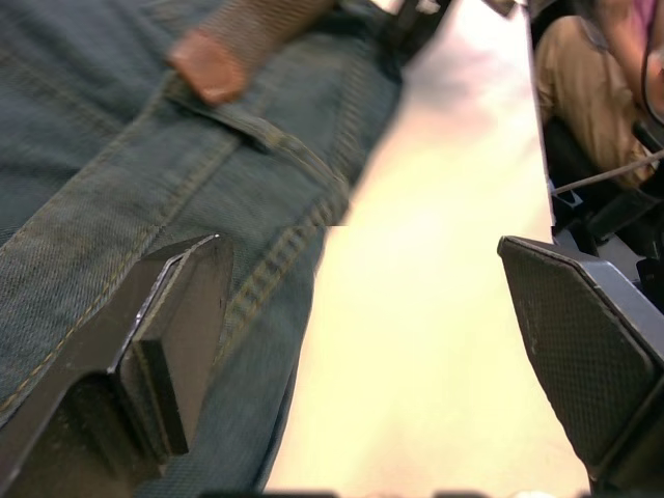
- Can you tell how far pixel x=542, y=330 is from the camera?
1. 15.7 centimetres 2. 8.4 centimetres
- 2. 8.4 centimetres
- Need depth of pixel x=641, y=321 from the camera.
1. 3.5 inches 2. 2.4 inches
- 2. 2.4 inches
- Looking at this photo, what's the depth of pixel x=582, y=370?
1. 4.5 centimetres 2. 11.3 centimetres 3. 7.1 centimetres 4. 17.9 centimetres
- 3. 7.1 centimetres
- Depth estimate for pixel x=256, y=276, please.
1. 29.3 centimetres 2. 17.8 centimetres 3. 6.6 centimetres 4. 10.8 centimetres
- 2. 17.8 centimetres
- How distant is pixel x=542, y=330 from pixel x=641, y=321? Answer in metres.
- 0.023 metres.
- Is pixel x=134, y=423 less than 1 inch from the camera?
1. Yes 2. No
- 2. No
